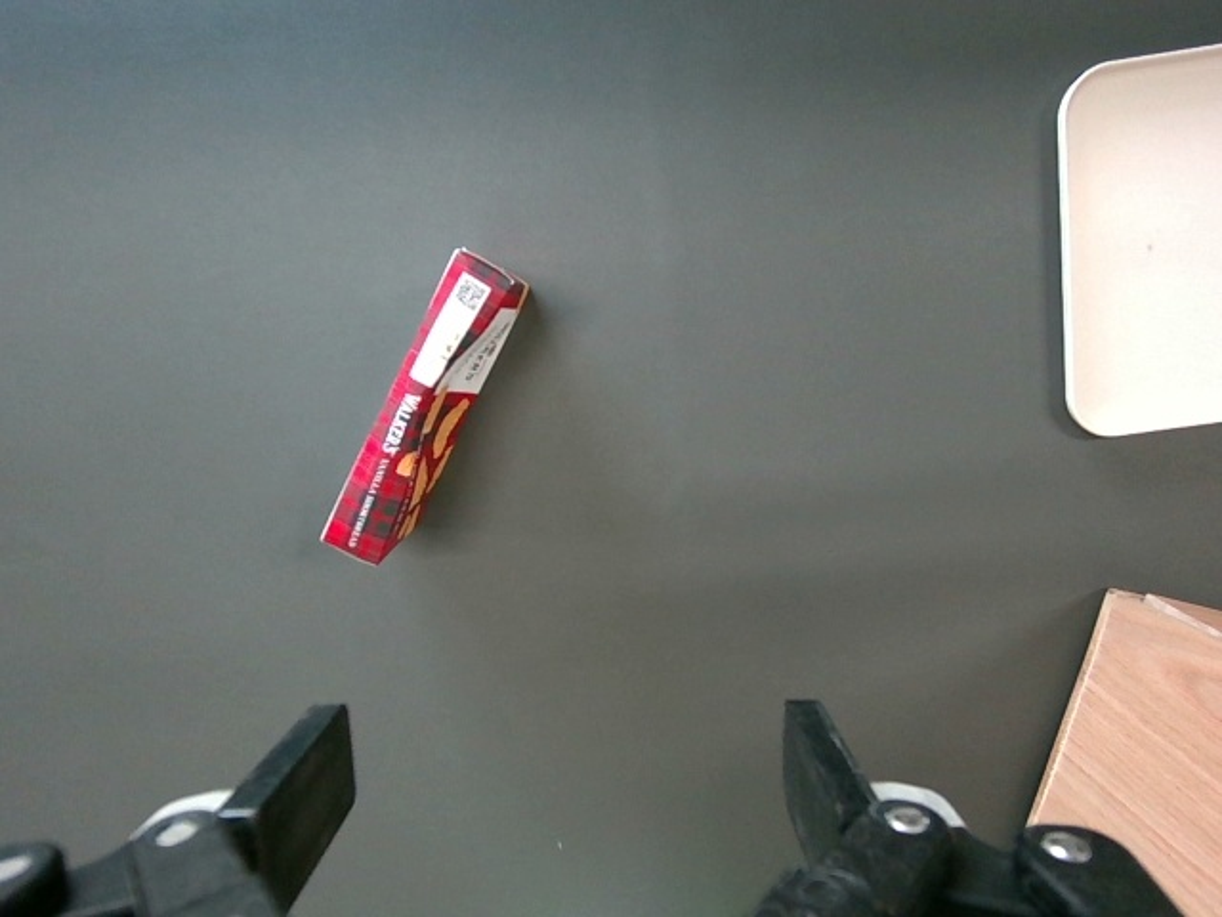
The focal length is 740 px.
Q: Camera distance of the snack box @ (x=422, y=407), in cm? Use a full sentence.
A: The z-distance from the camera to the snack box @ (x=422, y=407) is 46.5 centimeters.
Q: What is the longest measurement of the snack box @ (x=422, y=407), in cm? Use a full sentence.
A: The physical length of the snack box @ (x=422, y=407) comes to roughly 21.2 centimeters.
